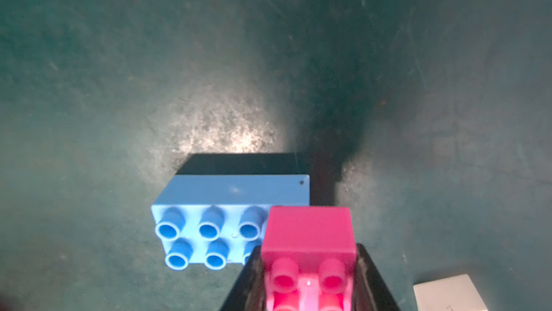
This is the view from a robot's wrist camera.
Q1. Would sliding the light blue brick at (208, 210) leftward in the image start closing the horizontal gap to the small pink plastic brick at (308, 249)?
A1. No

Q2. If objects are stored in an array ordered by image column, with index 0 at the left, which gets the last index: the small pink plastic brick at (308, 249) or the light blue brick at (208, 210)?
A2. The small pink plastic brick

